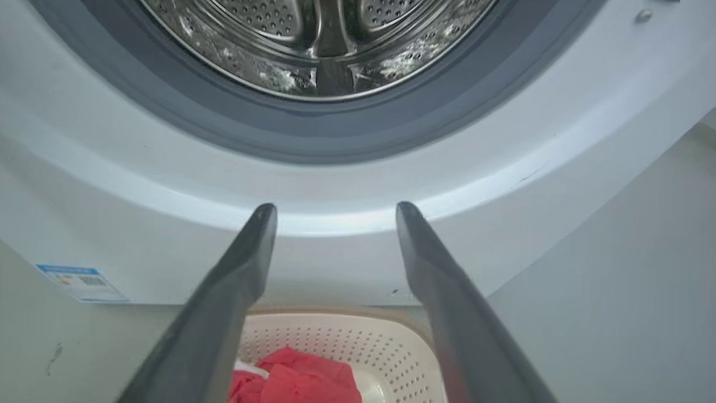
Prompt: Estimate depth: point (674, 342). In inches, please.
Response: About 22.0 in.

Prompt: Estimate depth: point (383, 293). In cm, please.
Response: Looks like 43.3 cm.

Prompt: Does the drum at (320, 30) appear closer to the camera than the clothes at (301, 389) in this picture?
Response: no

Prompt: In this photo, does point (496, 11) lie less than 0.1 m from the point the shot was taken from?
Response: no

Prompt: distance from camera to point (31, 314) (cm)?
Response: It's roughly 40.0 cm from the lens.

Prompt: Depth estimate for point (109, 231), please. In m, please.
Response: Around 0.277 m.

